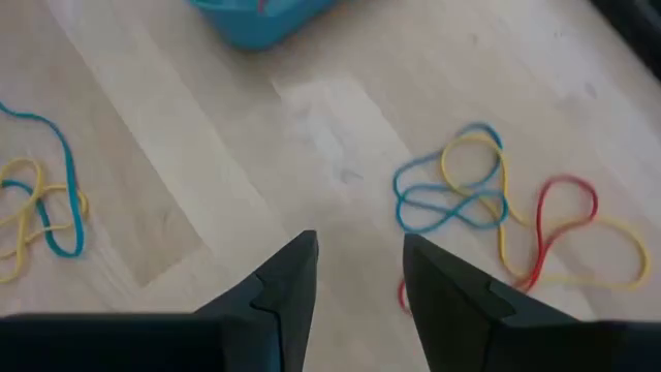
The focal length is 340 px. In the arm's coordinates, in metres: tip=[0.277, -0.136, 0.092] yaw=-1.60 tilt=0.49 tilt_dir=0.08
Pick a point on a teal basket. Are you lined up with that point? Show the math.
Teal basket: pixel (253, 25)
Where the gripper would land: (357, 240)
Gap right in the picture ≈ -0.058 m
Gap up in the picture ≈ 0.118 m
Picture right, in the arm's axes = (cos(yaw), sin(yaw)) = (cos(-1.60), sin(-1.60)) = (-0.029, -1.000)
Picture up, in the arm's axes = (-sin(yaw), cos(yaw)) = (1.000, -0.029)
Move = gap right × picture right + gap up × picture up = -0.058 × (-0.029, -1.000) + 0.118 × (1.000, -0.029) = (0.120, 0.055) m
Goal = tip + move = (0.277, -0.136) + (0.120, 0.055) = (0.397, -0.081) m
Distance to move = √(0.120² + 0.055²) = 0.132 m
Lined up (within 0.02 m)? 0.132 ≥ 0.02, so no
